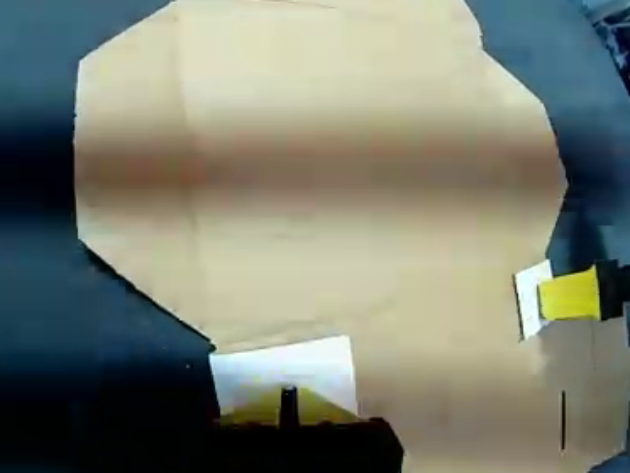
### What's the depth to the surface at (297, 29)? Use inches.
The surface at (297, 29) lies at roughly 5.4 in from the camera.

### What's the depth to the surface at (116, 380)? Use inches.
The surface at (116, 380) lies at roughly 3.5 in from the camera.

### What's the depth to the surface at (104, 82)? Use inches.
The surface at (104, 82) lies at roughly 4.0 in from the camera.

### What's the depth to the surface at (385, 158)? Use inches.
The surface at (385, 158) lies at roughly 5.4 in from the camera.

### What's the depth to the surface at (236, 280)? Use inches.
The surface at (236, 280) lies at roughly 4.2 in from the camera.

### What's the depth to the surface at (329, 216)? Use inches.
The surface at (329, 216) lies at roughly 4.8 in from the camera.

